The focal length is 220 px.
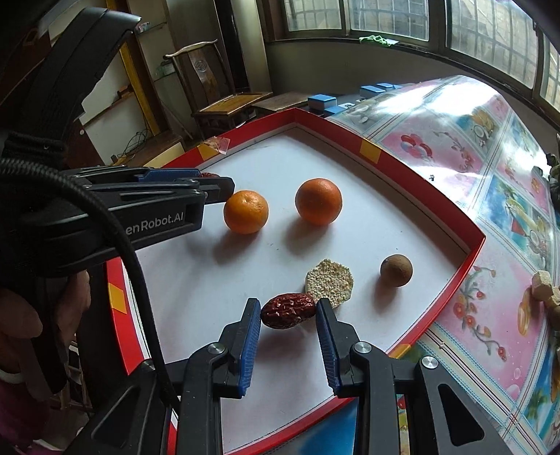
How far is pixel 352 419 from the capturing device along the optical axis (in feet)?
0.29

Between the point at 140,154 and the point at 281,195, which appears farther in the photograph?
the point at 140,154

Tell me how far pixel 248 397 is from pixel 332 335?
0.07 meters

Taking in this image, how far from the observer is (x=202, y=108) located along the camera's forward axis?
4.589 feet

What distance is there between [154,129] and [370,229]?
1.96m

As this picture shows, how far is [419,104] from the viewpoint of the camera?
262 millimetres

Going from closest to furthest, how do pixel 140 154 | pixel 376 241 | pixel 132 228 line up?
pixel 132 228 → pixel 376 241 → pixel 140 154

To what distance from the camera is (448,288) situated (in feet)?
0.39

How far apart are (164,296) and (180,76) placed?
157.3 cm

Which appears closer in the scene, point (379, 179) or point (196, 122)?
point (379, 179)

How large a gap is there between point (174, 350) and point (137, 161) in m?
1.70

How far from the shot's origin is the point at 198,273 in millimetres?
161

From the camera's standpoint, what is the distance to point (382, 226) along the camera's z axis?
0.551 ft

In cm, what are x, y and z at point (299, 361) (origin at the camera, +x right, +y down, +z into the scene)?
(1.2, 7.8, 11.5)

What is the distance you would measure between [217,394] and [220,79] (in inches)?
71.54

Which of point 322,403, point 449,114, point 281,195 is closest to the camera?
point 322,403

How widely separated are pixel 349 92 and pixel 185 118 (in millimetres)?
1233

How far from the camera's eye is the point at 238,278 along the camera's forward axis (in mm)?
154

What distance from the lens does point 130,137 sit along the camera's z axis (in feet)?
4.92

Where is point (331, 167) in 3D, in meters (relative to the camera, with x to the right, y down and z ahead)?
(0.051, -0.061, 0.219)

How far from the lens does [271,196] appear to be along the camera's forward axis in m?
0.20

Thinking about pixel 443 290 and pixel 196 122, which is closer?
pixel 443 290

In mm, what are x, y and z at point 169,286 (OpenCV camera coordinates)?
(-88, 44, 158)
